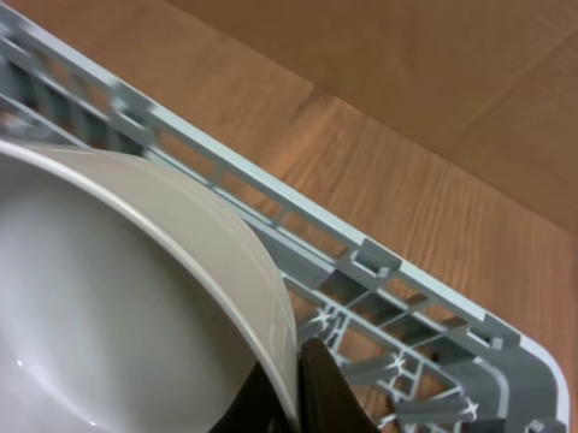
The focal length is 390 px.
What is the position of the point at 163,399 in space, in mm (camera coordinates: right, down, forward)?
(-43, 63, 135)

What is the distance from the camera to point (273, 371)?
0.067m

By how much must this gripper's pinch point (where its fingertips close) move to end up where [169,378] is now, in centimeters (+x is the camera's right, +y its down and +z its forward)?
(-4.2, 2.0, 3.8)

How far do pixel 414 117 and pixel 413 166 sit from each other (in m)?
0.055

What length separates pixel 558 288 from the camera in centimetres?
42.5

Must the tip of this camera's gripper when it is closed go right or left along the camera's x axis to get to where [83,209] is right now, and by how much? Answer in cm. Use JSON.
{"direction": "left", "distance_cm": 6.1}

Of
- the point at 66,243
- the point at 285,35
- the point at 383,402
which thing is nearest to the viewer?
the point at 66,243

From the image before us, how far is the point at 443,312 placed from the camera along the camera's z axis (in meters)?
0.281

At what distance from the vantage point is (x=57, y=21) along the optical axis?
38.9 centimetres

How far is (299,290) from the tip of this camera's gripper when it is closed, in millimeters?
226

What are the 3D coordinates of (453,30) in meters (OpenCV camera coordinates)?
(0.151, -0.171, 0.354)

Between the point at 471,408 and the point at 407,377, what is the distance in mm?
85

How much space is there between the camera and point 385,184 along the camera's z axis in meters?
0.419

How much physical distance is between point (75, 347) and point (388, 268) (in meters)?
0.192

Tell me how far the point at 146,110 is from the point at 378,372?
0.220 metres

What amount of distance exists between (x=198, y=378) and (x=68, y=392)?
0.046 m

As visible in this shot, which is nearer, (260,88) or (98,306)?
(98,306)

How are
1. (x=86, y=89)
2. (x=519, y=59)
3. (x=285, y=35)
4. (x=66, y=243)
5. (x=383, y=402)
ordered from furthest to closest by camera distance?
(x=285, y=35), (x=519, y=59), (x=383, y=402), (x=86, y=89), (x=66, y=243)

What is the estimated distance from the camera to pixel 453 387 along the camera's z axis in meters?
0.314

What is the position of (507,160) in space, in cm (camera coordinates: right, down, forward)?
(24.6, -6.3, 43.3)

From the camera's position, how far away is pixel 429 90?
0.407 meters

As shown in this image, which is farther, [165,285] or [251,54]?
[251,54]

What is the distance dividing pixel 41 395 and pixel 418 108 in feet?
1.358

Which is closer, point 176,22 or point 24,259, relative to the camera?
point 24,259

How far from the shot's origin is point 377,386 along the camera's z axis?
29.9cm

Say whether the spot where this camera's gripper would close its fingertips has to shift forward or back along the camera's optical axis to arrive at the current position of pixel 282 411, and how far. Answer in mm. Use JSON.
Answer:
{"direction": "back", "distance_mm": 29}

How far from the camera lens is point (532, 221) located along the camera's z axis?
464mm
